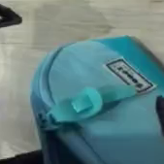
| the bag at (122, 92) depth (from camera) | 229 mm |
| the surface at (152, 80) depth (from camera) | 250 mm |
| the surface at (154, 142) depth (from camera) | 212 mm |
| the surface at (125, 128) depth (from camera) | 215 mm |
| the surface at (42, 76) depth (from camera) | 237 mm |
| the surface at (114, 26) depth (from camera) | 303 mm |
